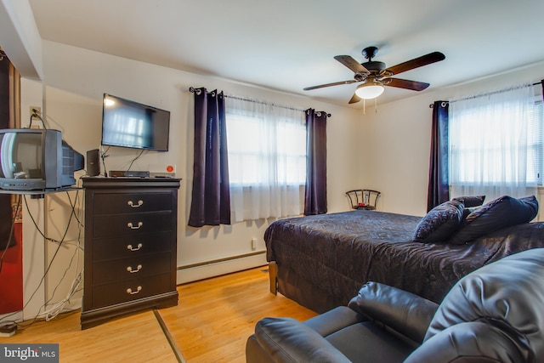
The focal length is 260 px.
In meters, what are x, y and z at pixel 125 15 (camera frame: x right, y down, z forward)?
(-1.14, -1.29, 2.05)

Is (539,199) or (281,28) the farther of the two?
(539,199)

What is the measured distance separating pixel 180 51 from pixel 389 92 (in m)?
2.91

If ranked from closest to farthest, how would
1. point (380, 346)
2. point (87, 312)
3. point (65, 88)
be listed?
point (380, 346) < point (87, 312) < point (65, 88)

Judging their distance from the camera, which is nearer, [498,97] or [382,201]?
[498,97]

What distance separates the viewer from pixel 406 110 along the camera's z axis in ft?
13.4

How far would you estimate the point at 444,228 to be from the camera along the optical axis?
1.67 metres

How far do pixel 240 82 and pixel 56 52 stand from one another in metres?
1.87

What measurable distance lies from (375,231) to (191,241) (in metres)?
2.07

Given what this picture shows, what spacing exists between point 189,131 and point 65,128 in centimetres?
117

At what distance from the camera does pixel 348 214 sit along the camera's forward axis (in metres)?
3.10

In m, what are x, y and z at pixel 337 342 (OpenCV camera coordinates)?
(0.29, 0.71, 1.16)

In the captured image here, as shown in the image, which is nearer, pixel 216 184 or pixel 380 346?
pixel 380 346

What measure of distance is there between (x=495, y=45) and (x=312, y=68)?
1.74 meters

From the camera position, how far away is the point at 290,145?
387 cm

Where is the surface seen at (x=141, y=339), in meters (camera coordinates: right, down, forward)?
(-0.97, 1.18, 1.96)

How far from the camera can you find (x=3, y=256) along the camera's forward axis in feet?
7.02

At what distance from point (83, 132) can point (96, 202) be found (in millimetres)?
858

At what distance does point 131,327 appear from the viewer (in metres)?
2.11

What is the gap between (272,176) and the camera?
364cm

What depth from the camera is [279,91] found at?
379 centimetres

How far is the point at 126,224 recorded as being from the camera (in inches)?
88.1

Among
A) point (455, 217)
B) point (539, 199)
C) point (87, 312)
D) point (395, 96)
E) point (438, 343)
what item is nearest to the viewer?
point (438, 343)
